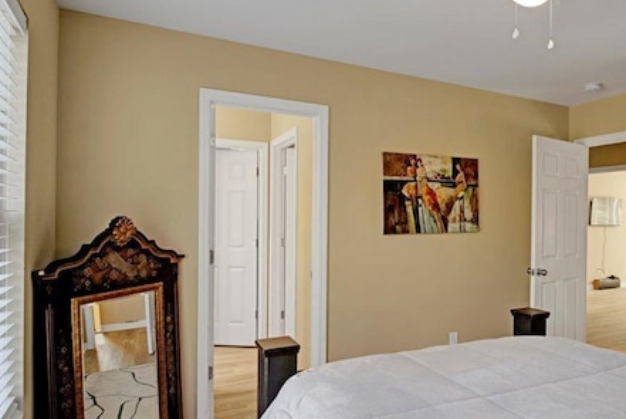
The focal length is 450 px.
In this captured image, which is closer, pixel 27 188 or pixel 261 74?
pixel 27 188

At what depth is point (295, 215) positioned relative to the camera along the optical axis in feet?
13.3

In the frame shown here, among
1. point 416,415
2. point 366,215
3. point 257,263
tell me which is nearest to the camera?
point 416,415

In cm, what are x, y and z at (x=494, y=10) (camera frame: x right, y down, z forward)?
(99, -107, 233)

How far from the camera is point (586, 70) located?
3170mm

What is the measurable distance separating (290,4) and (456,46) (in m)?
1.16

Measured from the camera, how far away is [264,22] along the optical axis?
8.54 ft

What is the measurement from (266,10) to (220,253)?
272 cm

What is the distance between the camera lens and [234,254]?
15.2 ft

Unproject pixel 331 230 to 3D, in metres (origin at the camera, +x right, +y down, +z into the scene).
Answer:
(0.14, 0.15, 3.21)

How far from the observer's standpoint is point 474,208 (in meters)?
3.72

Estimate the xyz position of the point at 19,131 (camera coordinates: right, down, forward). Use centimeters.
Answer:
(-111, -30, 181)

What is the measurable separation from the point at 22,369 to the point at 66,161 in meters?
1.15

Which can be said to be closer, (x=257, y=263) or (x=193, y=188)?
(x=193, y=188)

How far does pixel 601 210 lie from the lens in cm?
745

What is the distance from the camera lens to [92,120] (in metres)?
2.59

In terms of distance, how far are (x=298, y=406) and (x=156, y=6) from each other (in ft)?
7.02

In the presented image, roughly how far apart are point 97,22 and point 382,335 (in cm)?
274

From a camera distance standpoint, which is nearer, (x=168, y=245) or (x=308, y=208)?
(x=168, y=245)

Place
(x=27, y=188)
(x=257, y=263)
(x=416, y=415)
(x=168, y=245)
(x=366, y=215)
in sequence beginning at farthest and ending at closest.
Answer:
(x=257, y=263)
(x=366, y=215)
(x=168, y=245)
(x=27, y=188)
(x=416, y=415)

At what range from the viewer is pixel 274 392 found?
5.91 ft

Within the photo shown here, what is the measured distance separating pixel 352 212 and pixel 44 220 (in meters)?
1.87

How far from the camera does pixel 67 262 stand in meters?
2.14
